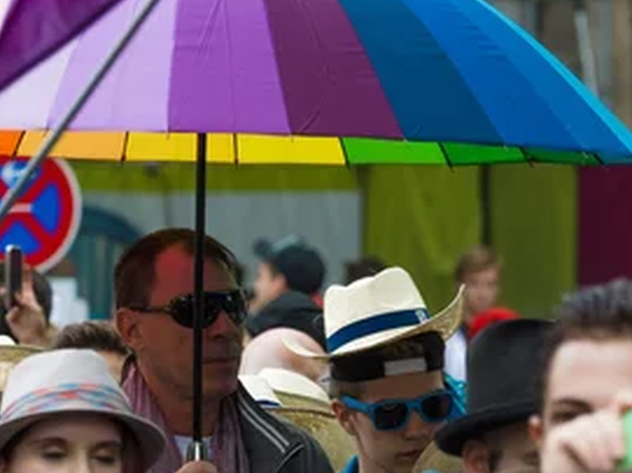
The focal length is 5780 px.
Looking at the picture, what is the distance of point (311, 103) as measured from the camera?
1284cm

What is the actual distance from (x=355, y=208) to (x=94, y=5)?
94.2 feet

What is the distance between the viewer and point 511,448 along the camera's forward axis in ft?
44.4

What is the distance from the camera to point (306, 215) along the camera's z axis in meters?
38.6

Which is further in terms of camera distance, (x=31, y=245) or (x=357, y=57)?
(x=31, y=245)

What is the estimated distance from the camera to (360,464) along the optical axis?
51.5 ft

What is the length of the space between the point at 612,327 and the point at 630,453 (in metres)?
2.08

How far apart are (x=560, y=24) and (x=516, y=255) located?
4.72 m

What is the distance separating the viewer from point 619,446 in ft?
28.1

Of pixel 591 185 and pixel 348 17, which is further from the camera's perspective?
pixel 591 185

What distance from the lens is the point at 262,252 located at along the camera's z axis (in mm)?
33190

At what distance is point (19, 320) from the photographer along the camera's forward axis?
20.8 meters

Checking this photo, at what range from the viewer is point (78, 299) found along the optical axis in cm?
3143

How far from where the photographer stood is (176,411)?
15023mm

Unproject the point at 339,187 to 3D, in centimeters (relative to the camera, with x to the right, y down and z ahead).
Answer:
(16, -33, 3886)

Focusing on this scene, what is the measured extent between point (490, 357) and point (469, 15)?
2.71 feet

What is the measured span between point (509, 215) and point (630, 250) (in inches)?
36.2

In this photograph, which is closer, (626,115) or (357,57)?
(357,57)

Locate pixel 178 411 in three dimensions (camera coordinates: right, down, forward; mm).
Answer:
(-357, 454, 15015)

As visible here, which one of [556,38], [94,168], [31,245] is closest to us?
[31,245]

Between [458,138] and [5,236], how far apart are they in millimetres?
12836

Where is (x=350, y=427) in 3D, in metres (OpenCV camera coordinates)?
(0.10, 0.53, 15.95)

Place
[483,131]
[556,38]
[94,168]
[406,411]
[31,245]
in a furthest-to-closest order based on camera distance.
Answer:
[556,38] > [94,168] > [31,245] > [406,411] > [483,131]
